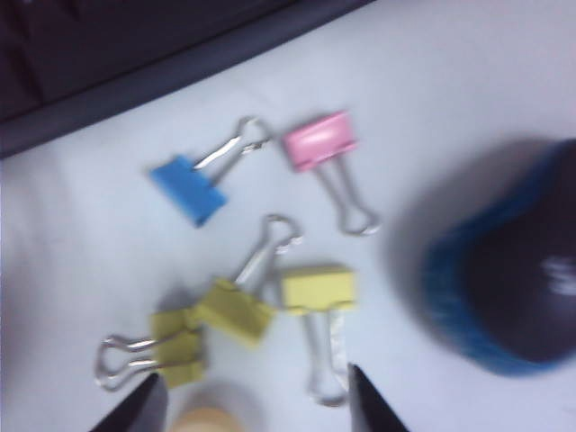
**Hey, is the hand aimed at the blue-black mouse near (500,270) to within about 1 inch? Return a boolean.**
false

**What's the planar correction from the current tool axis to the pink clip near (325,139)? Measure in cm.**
2.0 centimetres right, 2.8 centimetres up

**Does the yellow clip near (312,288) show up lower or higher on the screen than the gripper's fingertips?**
higher

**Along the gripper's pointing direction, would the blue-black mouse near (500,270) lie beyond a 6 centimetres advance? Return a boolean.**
false

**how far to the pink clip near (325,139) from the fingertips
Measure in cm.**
9.7 centimetres

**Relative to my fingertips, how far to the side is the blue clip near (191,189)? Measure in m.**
0.031 metres left

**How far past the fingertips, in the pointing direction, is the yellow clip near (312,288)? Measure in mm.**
53 millimetres

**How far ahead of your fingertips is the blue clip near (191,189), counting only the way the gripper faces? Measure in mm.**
76 millimetres

